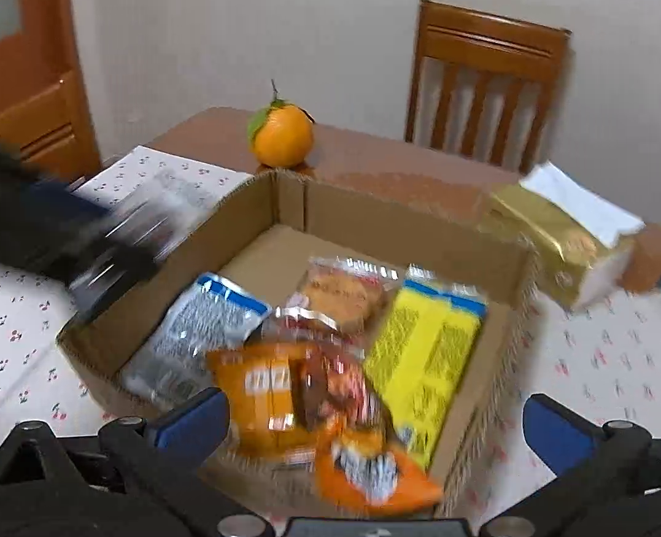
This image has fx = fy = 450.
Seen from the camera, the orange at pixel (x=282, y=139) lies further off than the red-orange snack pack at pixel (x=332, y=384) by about 25.4 centimetres.
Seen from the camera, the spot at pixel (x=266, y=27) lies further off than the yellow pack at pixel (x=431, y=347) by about 99.0 centimetres.
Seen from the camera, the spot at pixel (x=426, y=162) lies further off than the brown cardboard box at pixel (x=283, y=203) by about 15.0 centimetres.
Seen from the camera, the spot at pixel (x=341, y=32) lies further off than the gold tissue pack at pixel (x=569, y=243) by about 84.0 centimetres.
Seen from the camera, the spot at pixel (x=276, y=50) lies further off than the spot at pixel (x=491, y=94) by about 25.9 centimetres.
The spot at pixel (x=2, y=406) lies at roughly 29.8 centimetres from the camera.
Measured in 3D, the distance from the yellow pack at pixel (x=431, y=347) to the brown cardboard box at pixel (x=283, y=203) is 20.5 centimetres.
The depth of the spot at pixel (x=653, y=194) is 101.7 centimetres.
